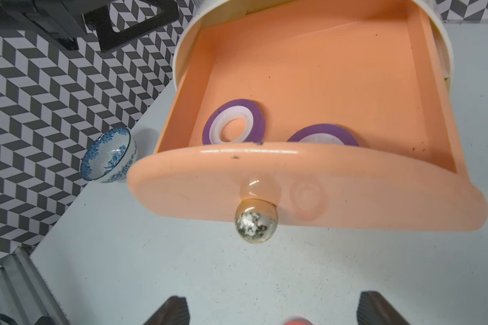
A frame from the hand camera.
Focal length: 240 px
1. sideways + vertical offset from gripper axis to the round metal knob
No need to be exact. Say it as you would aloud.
Left five millimetres, up fourteen millimetres
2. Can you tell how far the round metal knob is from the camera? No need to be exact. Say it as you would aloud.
One hundred fifteen millimetres
